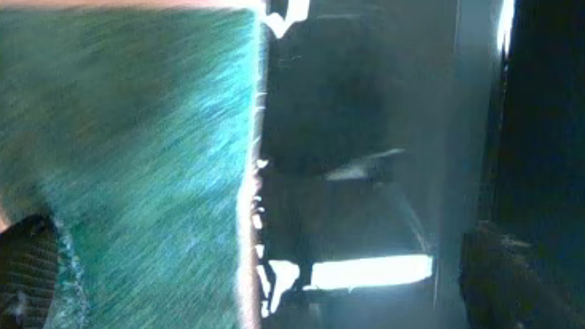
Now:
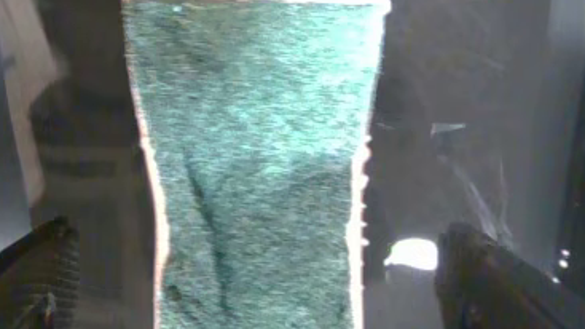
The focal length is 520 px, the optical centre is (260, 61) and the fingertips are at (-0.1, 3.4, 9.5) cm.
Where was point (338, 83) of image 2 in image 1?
[213, 105]
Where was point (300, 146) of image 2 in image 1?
[171, 182]
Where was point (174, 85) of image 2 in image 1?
[6, 116]
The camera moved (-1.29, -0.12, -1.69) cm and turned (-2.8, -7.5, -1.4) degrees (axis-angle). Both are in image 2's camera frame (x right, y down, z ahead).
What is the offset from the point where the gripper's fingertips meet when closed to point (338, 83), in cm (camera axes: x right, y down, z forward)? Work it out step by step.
Same point in image 1: (213, 105)
Lens distortion: small
Corrected for the turn = (213, 105) rotated by (2.8, 7.5, 1.4) degrees = (281, 79)
Disparity in x = 281 − 338 = -57 px
Pixels from centre = 281 − 260 = 21 px
Depth = (focal length × move right − pixels from centre × move ahead) / disparity = (520 × (-1.29) − 21 × (-1.69)) / (-57) = (-670.8 − (-35.49)) / (-57) = -635.31 / (-57) = 11.1 cm
Right of the camera = (x − centre x) × depth / focal length = (338 − 260) × 11.1 / 520 = 1.7 cm
Down from the camera = (y − centre y) × depth / focal length = (83 − 61) × 11.1 / 520 = 0.5 cm
Offset = (right, down, depth) − fingertips = (1.7, 0.5, 11.1) − (-0.1, 3.4, 9.5) = (1.8, -2.9, 1.6) cm
Would closing now pinch that exact spot? no
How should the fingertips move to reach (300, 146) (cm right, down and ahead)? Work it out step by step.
Same point in image 1: (171, 182)
Lens distortion: small
Corrected for the turn = (171, 182) rotated by (2.8, 7.5, 1.4) degrees = (238, 153)
Disparity in x = 238 − 300 = -62 px
Pixels from centre = 238 − 260 = -22 px
Depth = (focal length × move right − pixels from centre × move ahead) / disparity = (520 × (-1.29) − (-22) × (-1.69)) / (-62) = (-670.8 − 37.18) / (-62) = -707.98 / (-62) = 11.4 cm
Right of the camera = (x − centre x) × depth / focal length = (300 − 260) × 11.4 / 520 = 0.9 cm
Down from the camera = (y − centre y) × depth / focal length = (146 − 61) × 11.4 / 520 = 1.9 cm
Offset = (right, down, depth) − fingertips = (0.9, 1.9, 11.4) − (-0.1, 3.4, 9.5) = (1.0, -1.5, 1.9) cm
Would closing now pinch that exact spot? no
